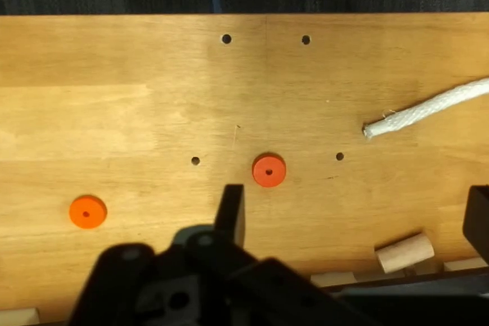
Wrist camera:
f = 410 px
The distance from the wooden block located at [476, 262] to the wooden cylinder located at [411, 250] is 9.4 centimeters.
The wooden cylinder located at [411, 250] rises 2.4 centimeters from the table.
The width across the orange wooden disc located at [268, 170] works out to 3.7 centimeters.
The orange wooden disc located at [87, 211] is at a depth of 44.6 centimeters.
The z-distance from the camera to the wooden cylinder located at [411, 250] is 49.2 centimeters.
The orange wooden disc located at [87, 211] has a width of 3.9 centimeters.
